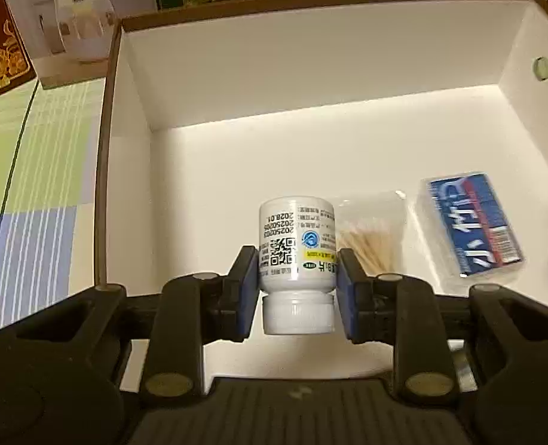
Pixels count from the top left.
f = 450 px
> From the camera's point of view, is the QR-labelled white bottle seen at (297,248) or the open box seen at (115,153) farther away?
The open box is more distant.
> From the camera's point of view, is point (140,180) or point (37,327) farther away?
Point (140,180) is more distant.
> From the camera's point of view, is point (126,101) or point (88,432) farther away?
Point (126,101) is more distant.
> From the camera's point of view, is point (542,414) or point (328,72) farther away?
Point (328,72) is more distant.
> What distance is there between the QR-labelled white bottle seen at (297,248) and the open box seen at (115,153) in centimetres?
It's about 13.9 centimeters.
